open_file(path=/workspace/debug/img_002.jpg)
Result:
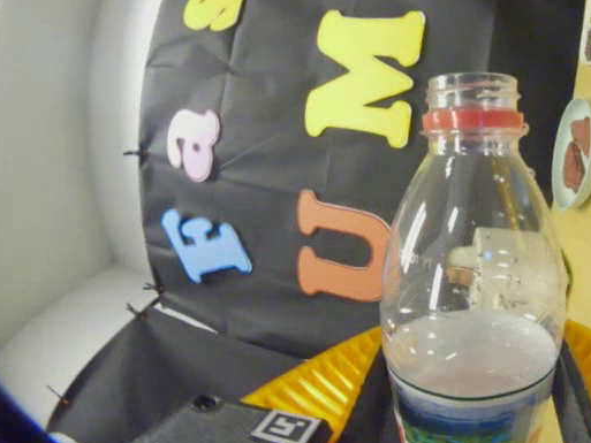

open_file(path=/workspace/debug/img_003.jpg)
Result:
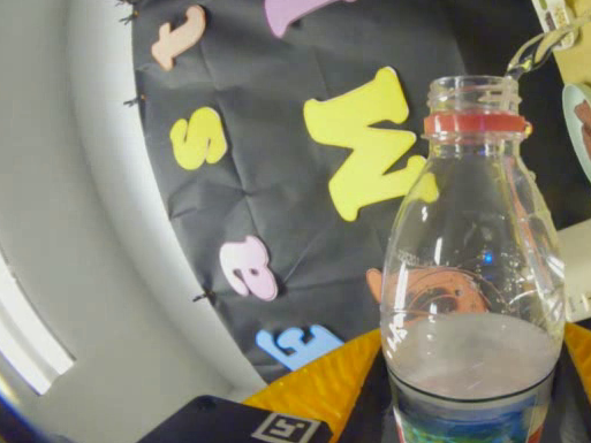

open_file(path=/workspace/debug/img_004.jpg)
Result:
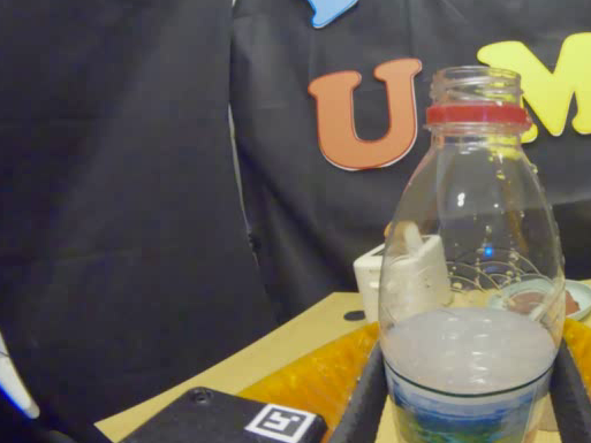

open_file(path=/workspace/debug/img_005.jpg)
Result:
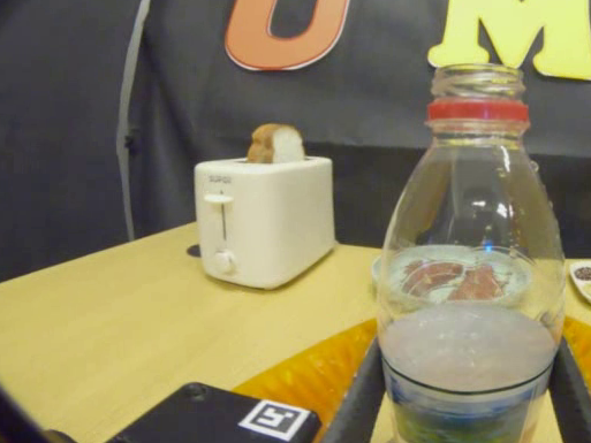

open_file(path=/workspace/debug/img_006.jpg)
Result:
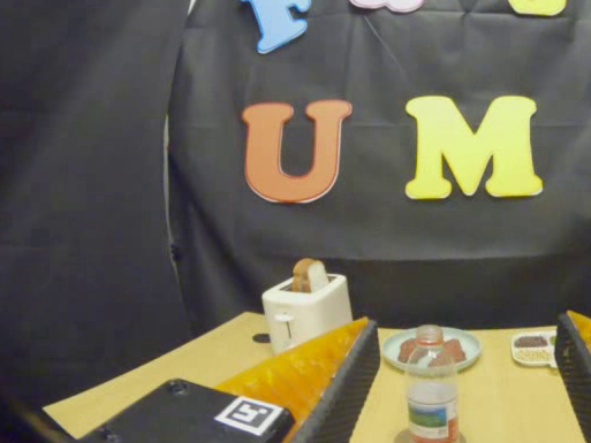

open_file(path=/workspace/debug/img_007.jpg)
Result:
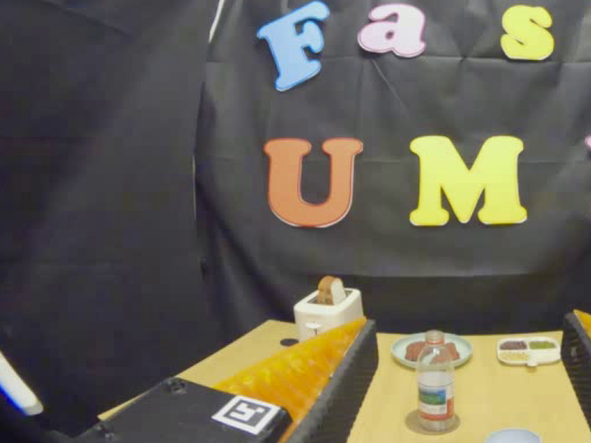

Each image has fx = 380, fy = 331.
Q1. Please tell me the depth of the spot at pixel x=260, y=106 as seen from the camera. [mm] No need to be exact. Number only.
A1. 1262

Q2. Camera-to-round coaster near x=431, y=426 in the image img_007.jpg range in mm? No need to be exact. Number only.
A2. 522

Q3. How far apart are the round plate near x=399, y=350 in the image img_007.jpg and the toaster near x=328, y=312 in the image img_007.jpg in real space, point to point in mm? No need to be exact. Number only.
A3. 212

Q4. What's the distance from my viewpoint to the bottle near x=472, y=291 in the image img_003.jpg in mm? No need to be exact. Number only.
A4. 89

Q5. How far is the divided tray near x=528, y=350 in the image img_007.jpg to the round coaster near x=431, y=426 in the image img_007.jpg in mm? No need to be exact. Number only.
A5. 401

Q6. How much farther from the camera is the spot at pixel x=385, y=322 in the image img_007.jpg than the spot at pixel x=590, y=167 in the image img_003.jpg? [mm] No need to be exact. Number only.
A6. 591

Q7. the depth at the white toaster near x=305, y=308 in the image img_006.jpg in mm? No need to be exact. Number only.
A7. 686

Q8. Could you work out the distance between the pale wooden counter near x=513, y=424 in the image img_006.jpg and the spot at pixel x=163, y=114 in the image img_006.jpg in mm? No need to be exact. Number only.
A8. 1219

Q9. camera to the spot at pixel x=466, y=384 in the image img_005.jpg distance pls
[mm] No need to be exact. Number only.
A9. 87

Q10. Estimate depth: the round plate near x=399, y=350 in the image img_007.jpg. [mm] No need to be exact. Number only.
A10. 867

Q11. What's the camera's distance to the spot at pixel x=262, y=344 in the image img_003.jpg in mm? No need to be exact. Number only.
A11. 1447

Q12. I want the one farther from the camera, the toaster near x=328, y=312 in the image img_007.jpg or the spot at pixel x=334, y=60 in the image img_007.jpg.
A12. spot at pixel x=334, y=60 in the image img_007.jpg

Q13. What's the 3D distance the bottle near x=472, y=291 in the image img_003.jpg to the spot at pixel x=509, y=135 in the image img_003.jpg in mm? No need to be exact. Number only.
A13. 51

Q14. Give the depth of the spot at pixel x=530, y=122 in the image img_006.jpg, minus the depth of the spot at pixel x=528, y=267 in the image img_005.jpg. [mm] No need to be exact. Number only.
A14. 698

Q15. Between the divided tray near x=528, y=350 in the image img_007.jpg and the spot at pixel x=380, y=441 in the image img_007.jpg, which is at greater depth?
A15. divided tray near x=528, y=350 in the image img_007.jpg

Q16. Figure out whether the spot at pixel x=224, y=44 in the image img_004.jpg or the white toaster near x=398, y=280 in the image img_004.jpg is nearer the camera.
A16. white toaster near x=398, y=280 in the image img_004.jpg

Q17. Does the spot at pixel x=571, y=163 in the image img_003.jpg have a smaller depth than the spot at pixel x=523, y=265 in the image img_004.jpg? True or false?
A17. false

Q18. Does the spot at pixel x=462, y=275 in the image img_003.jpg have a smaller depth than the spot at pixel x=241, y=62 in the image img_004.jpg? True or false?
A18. true

